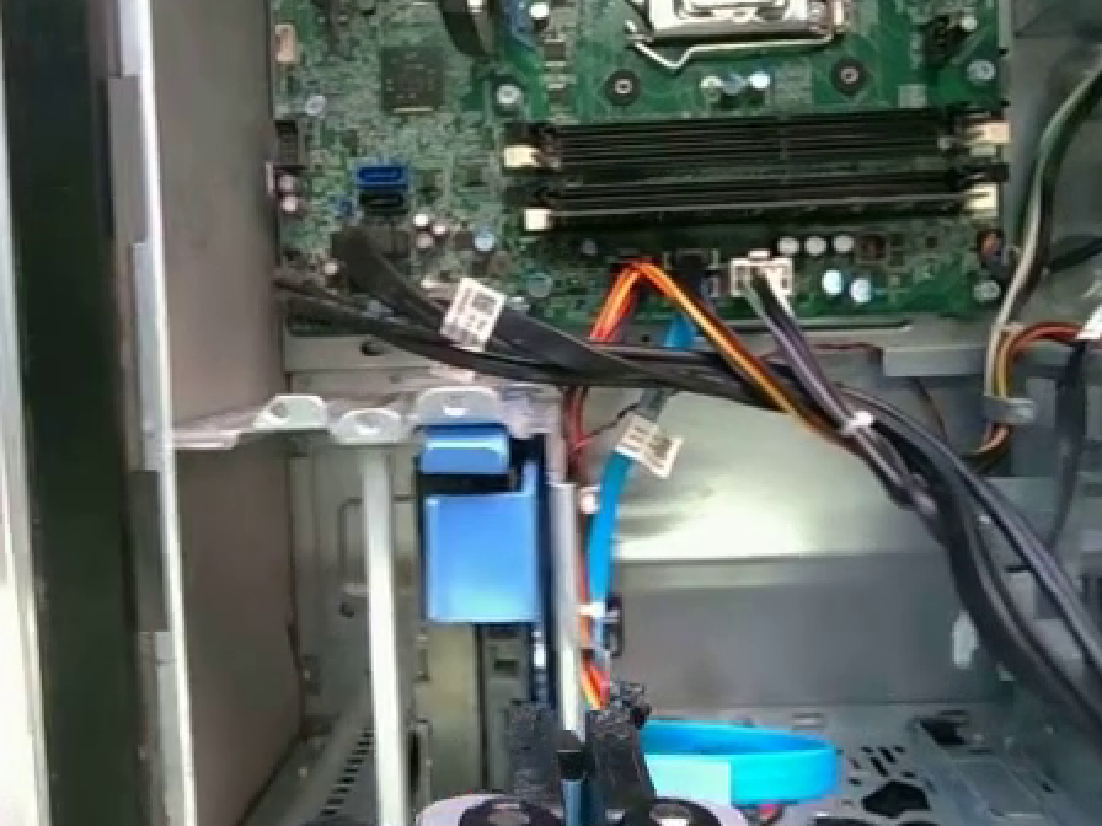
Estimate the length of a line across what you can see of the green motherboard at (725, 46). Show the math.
Actual size ≈ 24.3 cm
Endpoints: (274, 46), (999, 46)
Size in the image = 999 − 274 = 725 px
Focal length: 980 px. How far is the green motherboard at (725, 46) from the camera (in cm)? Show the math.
Distance from the camera = focal length × actual size / size in the image = 980 × 24.3 / 725 = 32.8 cm
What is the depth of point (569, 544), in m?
0.207
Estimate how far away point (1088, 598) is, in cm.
33.3
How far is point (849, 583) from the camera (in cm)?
34.9
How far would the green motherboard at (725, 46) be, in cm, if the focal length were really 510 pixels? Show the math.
Distance from the camera = focal length × actual size / size in the image = 510 × 24.3 / 725 = 17.1 cm
